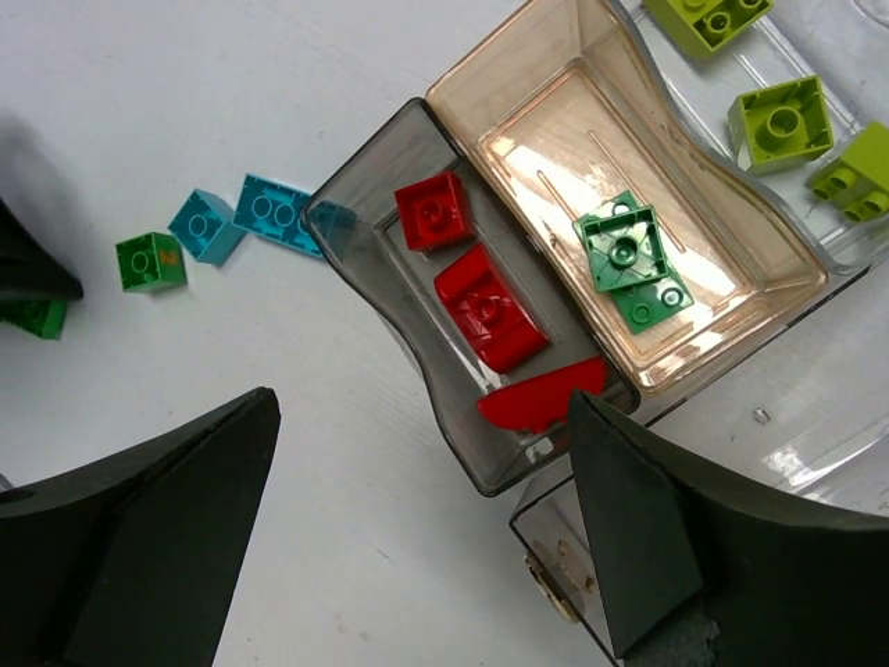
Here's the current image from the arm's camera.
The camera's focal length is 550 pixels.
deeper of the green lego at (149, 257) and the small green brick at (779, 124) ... the green lego
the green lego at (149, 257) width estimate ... 3.9 centimeters
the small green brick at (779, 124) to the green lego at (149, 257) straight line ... 35.1 centimeters
